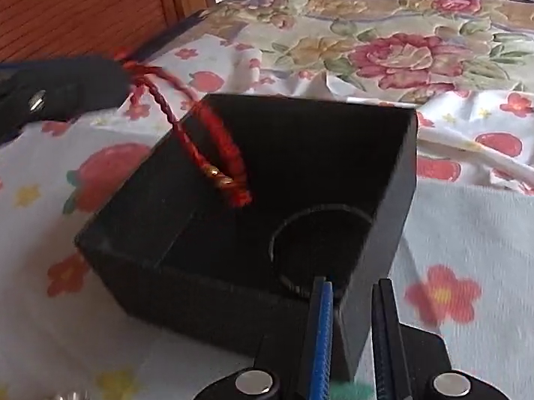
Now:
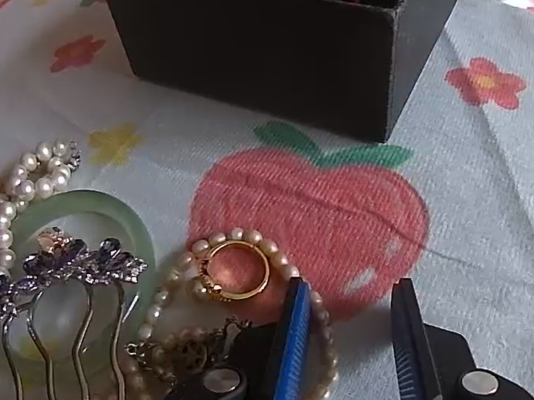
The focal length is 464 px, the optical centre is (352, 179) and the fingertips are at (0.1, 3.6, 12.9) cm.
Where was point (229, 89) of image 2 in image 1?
[209, 339]
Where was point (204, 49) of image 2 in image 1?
[178, 313]
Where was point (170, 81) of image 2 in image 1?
[157, 321]
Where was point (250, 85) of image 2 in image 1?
[226, 340]
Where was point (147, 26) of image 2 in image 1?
[124, 289]
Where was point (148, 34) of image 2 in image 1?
[130, 293]
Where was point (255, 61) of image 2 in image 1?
[225, 329]
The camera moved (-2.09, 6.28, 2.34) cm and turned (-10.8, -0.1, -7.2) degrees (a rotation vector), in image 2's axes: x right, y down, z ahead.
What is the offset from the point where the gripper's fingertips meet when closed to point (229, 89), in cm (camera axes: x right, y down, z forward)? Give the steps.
In image 1: (209, 339)
Lens distortion: too large to triangulate
Depth by eye ≈ 18.0 cm
Right of the camera ≈ -4.9 cm
Down from the camera ≈ -3.7 cm
Offset = (right, down, depth) - fingertips = (-4.9, -3.7, 18.0) - (0.1, 3.6, 12.9) = (-5.0, -7.3, 5.1) cm
Is that point where the fingertips would close? no
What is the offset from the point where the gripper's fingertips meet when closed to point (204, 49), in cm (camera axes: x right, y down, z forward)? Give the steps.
In image 1: (178, 313)
Lens distortion: too large to triangulate
Depth by eye ≈ 16.7 cm
Right of the camera ≈ -5.7 cm
Down from the camera ≈ -5.0 cm
Offset = (right, down, depth) - fingertips = (-5.7, -5.0, 16.7) - (0.1, 3.6, 12.9) = (-5.8, -8.6, 3.8) cm
Is that point where the fingertips would close? no
